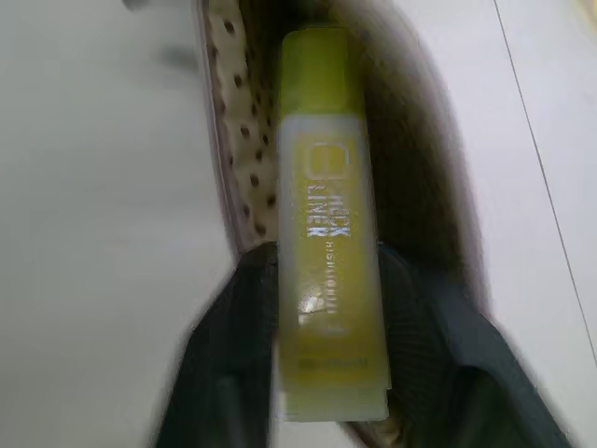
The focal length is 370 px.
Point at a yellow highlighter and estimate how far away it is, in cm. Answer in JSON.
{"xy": [334, 375], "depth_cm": 7.9}
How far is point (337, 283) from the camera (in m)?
0.084
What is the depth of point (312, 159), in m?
0.095
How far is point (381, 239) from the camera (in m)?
0.103
